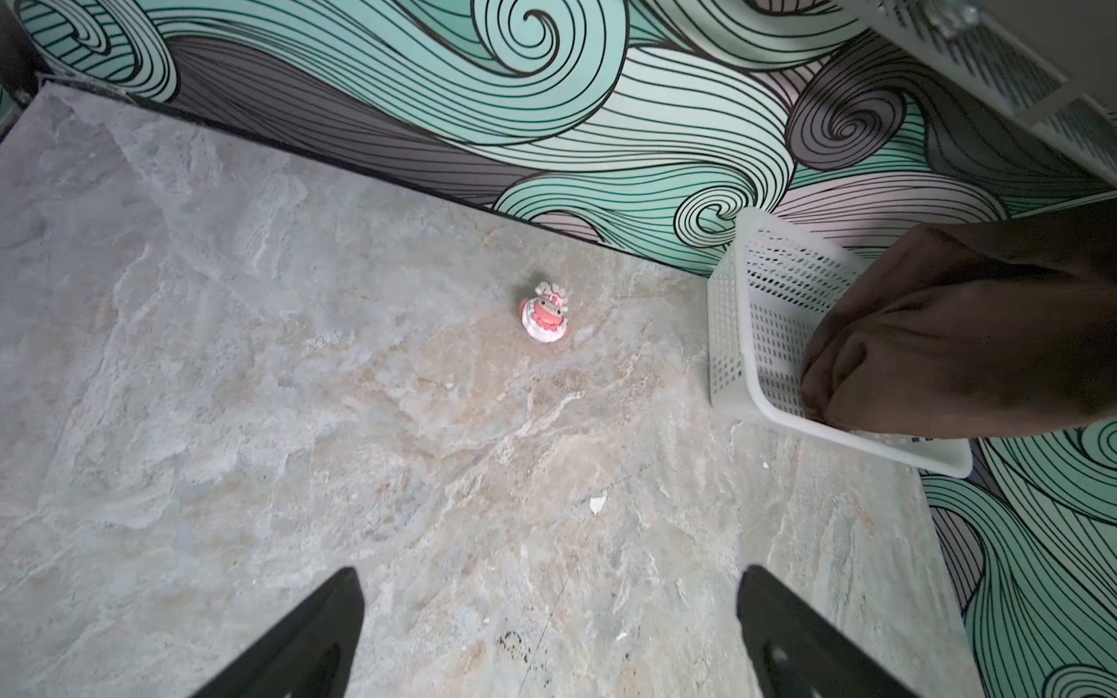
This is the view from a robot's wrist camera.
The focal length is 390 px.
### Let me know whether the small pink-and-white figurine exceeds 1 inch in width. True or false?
True.

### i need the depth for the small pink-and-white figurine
~16.4 inches.

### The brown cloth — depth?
~15.8 inches.

